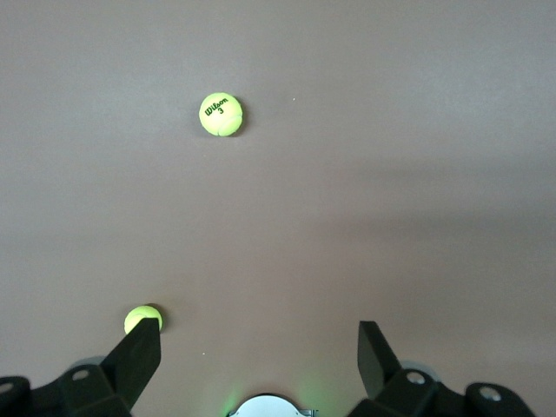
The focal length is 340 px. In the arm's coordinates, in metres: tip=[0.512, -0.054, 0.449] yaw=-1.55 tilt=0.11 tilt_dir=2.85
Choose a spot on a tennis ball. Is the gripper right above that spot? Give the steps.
Tennis ball: at (221, 115)
Where the gripper would land: (283, 197)
Error right in the image ≈ -0.094 m
Error up in the image ≈ 0.140 m
Image right, in the arm's axes = (cos(yaw), sin(yaw)) = (cos(-1.55), sin(-1.55)) = (0.021, -1.000)
Image up, in the arm's axes = (-sin(yaw), cos(yaw)) = (1.000, 0.021)
Move = error right × image right + error up × image up = -0.094 × (0.021, -1.000) + 0.140 × (1.000, 0.021) = (0.138, 0.097) m
New position = tip + move = (0.512, -0.054) + (0.138, 0.097) = (0.650, 0.043) m
Length of the move = √(0.138² + 0.097²) = 0.169 m
Lined up (within 0.02 m)? 0.169 ≥ 0.02, so no
